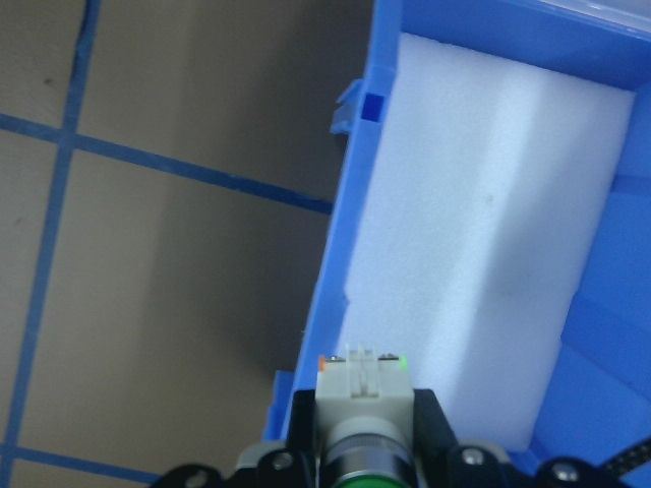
relative depth the spot at (250, 178) wrt the button seen at (363, 402)	182 mm
farther one between the spot at (540, 72) and the spot at (528, 438)	the spot at (528, 438)
the spot at (552, 104) depth estimate	324 mm
the button seen at (363, 402)–the spot at (540, 72) distance	276 mm
d(the spot at (250, 178), the spot at (87, 193))	110 mm
the spot at (464, 129) camera range	323 mm
